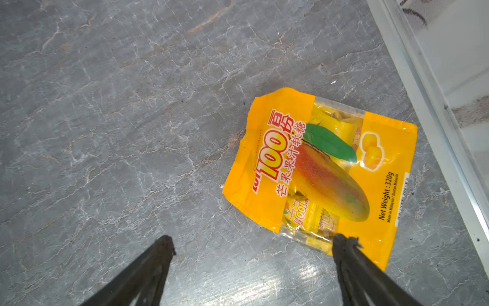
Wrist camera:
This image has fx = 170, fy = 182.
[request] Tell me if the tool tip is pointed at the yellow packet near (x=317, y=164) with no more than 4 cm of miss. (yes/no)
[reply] No
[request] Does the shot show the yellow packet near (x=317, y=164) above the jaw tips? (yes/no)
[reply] Yes.
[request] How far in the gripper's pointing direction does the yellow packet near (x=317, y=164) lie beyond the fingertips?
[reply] The yellow packet near (x=317, y=164): 3.3 in.
